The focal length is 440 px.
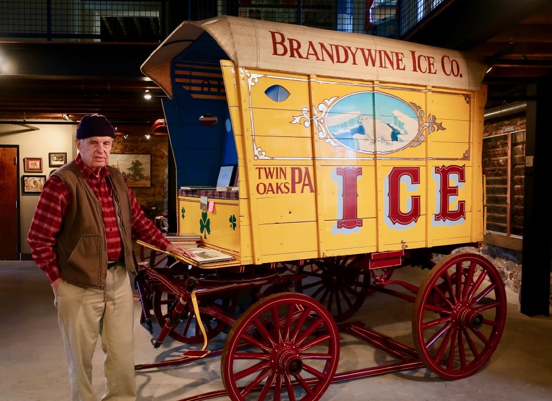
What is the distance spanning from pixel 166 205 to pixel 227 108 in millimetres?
9939

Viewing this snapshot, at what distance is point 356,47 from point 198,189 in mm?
1756

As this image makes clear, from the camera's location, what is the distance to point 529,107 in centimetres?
560

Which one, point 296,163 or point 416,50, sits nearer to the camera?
point 296,163

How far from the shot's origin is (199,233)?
3.78m

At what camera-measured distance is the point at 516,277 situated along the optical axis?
261 inches

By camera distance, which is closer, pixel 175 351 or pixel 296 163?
pixel 296 163

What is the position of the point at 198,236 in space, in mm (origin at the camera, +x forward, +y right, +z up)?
(3711, -651, -300)

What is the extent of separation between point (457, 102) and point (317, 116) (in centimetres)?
149

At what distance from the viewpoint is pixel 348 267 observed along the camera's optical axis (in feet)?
14.9

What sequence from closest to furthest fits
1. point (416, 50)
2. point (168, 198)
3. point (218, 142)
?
point (416, 50) → point (218, 142) → point (168, 198)

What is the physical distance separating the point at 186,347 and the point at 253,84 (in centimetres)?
281

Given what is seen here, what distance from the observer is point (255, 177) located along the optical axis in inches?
115

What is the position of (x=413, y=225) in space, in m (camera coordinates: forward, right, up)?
(3.60, 1.12, -0.20)

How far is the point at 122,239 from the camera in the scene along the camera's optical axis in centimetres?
269

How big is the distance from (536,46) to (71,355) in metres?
5.03

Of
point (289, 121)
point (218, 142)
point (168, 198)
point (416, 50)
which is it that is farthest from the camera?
point (168, 198)

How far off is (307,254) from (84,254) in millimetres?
1437

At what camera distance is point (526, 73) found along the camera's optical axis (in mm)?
5301

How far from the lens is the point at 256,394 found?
346 cm

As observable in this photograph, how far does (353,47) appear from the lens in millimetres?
3332

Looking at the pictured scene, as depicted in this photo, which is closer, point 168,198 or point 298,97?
point 298,97

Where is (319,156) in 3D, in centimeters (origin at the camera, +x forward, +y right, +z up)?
(315, 31, 31)
